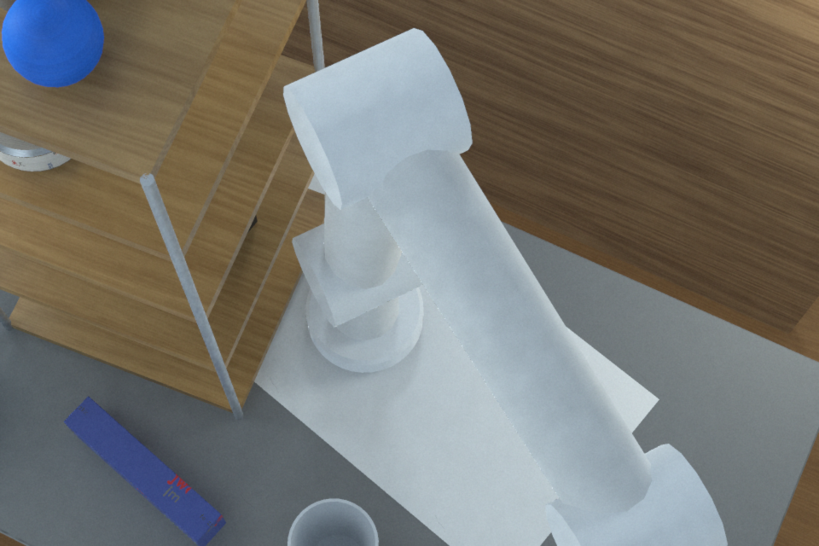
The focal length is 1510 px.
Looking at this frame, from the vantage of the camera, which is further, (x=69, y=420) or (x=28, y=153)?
(x=69, y=420)

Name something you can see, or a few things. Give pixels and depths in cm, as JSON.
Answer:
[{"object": "ball", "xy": [53, 40], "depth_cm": 97.9}]

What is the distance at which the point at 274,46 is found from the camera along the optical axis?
1216 mm

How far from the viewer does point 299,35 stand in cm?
225.8

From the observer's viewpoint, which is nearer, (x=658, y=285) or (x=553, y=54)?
(x=553, y=54)

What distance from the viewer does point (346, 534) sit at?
153.5 cm

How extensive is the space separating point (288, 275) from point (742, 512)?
21.21 inches

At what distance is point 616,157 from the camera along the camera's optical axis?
213.9cm

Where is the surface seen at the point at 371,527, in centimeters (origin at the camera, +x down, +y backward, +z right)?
(24.5, -144.6, -3.6)

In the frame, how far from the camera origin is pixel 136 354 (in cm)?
159.6

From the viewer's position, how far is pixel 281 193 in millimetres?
1498

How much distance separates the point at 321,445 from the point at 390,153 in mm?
605

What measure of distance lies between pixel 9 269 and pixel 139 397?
21.2cm

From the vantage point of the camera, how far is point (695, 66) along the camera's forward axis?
1.832m

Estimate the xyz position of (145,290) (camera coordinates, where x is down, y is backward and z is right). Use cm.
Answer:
(1.5, -130.2, -22.8)

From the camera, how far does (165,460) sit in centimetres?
157.1

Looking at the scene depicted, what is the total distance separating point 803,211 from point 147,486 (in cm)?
99.2

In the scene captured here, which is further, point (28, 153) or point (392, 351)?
point (392, 351)
